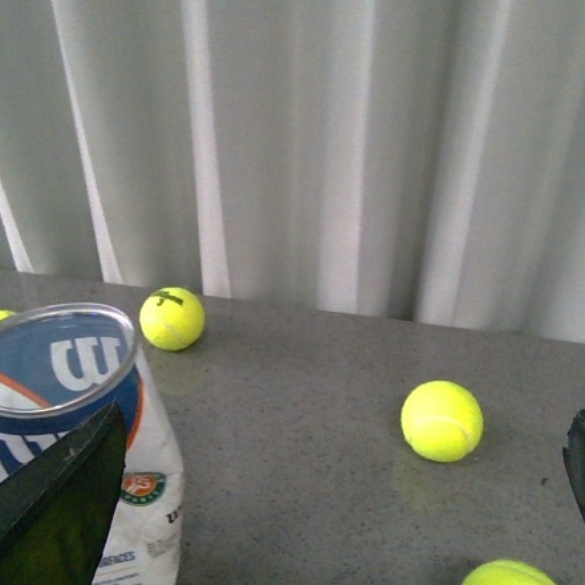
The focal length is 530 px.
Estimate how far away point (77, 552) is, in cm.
8.3
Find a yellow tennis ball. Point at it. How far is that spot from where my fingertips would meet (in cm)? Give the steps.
Where the fingertips would meet: at (335, 421), depth ≈ 10.0 cm
Yellow tennis ball: at (442, 414), depth ≈ 43.0 cm
Ahead = object depth - fingertip depth = 43.0 - 10.0 = 33.0 cm
Right of the fingertips ≈ 11.3 cm
Down from the fingertips ≈ 6.9 cm
Total distance = √(ahead² + right² + down²) = √(33.0² + 11.3² + 6.9²) = 35.6 cm
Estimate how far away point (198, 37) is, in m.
0.508
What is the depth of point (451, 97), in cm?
53.2
